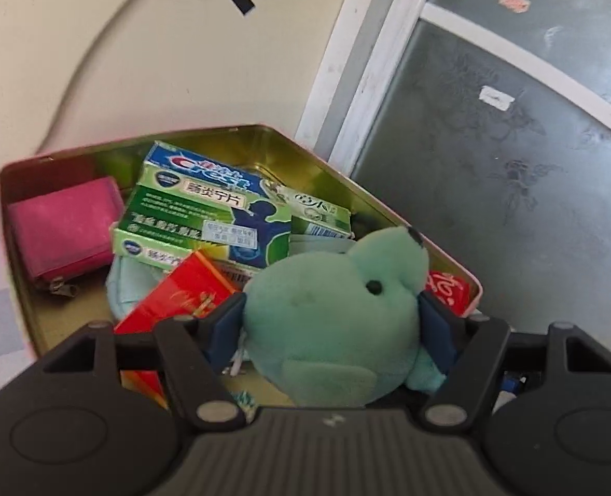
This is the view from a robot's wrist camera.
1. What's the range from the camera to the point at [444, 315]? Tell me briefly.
115 millimeters or so.
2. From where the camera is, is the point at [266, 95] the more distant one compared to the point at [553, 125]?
yes
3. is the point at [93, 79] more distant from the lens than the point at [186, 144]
no
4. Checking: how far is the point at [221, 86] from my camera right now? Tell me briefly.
Roughly 428 millimeters from the viewpoint.
